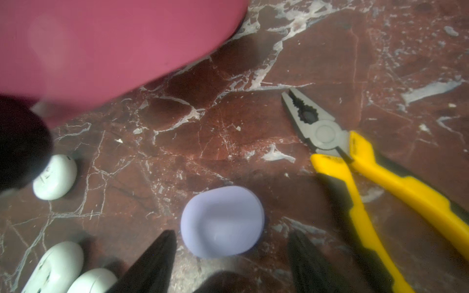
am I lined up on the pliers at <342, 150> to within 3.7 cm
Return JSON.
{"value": false}

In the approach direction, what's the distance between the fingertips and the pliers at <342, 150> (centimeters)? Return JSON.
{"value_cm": 3.4}

